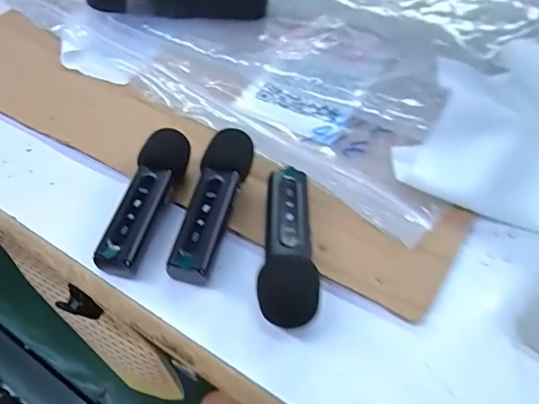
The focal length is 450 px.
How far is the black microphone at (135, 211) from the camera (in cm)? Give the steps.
Opposite edges: (177, 130), (113, 274)
Real size across the line of sight ≈ 6.0 cm
Size in the image = √((177 - 113)² + (274 - 130)²) = 158 px
Distance from the camera = focal length · real size / size in the image = 450 · 6.0 / 158 = 17.1 cm
